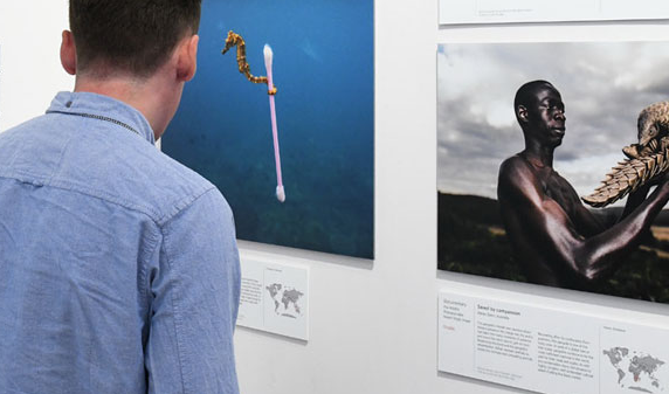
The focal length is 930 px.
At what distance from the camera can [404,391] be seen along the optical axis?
7.54ft

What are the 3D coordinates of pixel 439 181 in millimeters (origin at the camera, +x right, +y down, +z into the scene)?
(242, -35, 2172)

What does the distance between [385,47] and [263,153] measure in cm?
49

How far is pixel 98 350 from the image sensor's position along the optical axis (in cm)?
109

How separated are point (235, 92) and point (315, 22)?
343mm

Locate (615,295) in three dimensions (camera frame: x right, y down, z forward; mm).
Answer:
(571, 200, 1924)

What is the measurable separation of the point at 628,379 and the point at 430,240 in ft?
1.77

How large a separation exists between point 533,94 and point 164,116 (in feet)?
3.27

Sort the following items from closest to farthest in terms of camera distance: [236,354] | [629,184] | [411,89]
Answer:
[629,184], [411,89], [236,354]

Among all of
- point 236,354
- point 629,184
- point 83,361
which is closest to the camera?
point 83,361

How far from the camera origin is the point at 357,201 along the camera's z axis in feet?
7.69

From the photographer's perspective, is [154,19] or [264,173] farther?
[264,173]

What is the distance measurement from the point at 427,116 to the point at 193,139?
0.81 m

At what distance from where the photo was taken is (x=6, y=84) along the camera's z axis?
281cm

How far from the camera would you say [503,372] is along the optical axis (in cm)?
211

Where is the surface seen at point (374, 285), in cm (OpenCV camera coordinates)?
(10, 22, 234)

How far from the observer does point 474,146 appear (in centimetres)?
210

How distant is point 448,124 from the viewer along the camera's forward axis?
7.03 feet

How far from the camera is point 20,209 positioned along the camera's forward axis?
1.10 metres

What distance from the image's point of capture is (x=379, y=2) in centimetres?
226

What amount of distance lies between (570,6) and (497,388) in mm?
858

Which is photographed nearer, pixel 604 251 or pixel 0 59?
pixel 604 251
